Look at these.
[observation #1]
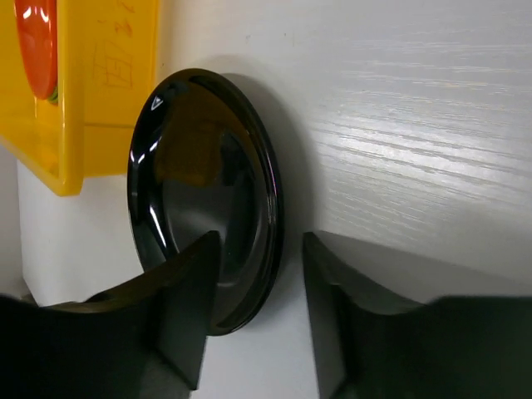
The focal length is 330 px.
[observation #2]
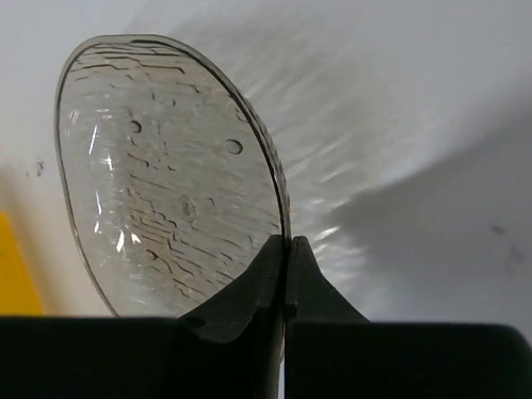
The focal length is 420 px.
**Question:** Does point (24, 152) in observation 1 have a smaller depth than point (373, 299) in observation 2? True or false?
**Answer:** False.

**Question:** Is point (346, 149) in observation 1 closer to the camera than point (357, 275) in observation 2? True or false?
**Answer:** True.

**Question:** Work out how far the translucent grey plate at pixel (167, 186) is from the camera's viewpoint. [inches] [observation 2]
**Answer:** 7.5

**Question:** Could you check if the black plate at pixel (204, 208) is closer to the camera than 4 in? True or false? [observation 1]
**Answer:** False.

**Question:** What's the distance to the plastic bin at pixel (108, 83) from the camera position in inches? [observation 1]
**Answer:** 8.1

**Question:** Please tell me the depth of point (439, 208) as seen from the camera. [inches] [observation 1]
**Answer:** 4.4

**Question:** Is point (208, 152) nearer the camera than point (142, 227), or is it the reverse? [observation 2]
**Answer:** point (208, 152)

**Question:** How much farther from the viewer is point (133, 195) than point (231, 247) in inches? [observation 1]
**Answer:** 2.0

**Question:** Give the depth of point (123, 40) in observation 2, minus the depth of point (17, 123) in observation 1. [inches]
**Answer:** -8.3

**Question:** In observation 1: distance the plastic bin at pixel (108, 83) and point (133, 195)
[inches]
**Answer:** 2.9

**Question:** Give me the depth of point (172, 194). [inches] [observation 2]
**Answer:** 7.4

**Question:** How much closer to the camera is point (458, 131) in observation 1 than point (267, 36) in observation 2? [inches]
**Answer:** 2.4

